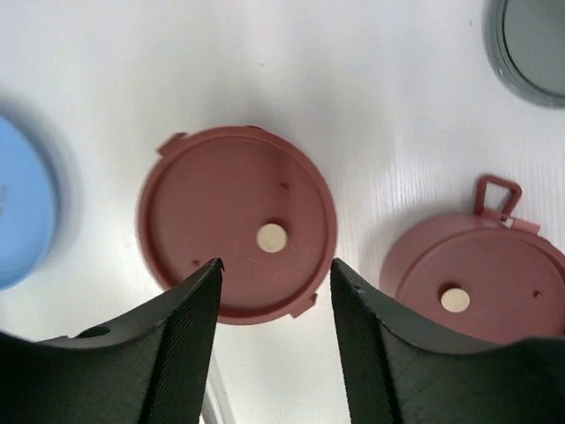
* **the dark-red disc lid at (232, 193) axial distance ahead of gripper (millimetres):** 93
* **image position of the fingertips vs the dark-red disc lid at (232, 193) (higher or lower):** lower
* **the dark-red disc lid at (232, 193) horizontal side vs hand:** left
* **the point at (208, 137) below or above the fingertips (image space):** above
